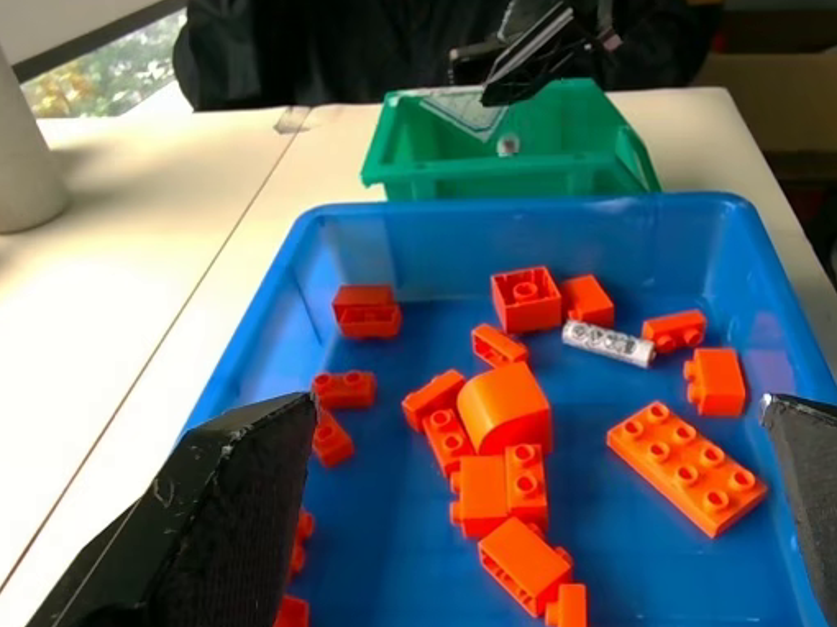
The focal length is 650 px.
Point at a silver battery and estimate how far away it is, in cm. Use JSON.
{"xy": [586, 337], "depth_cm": 32.1}
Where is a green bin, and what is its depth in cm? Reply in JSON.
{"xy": [437, 140], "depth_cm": 44.2}
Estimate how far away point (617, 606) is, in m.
0.229
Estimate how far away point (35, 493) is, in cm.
29.5
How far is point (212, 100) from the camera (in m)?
0.776
